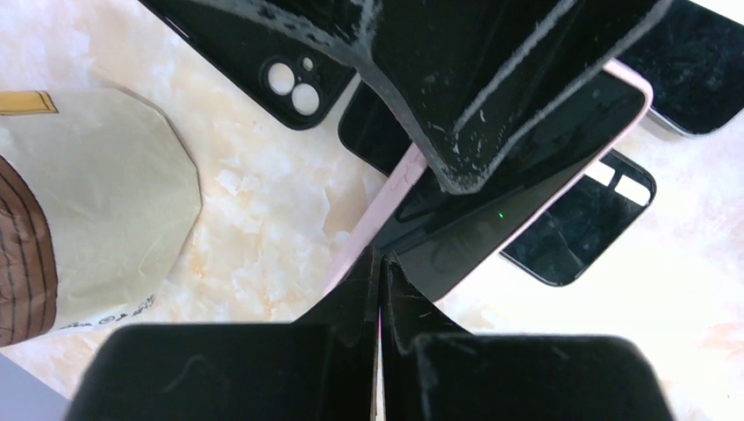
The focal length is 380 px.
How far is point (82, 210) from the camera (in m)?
0.167
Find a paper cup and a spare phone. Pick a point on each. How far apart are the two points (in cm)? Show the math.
Paper cup: at (96, 202), depth ≈ 17.5 cm
Spare phone: at (579, 230), depth ≈ 18.4 cm
Gap in the image plane ≈ 23.0 cm
Depth gap = 18.4 − 17.5 = 0.9 cm
Total distance = √(gap in the image plane² + depth gap²) = √(23.0² + 0.9²) = 23.0 cm
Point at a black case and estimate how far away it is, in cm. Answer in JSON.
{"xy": [281, 66], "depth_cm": 20.7}
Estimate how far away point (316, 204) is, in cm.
22.9
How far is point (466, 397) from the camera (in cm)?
3.1
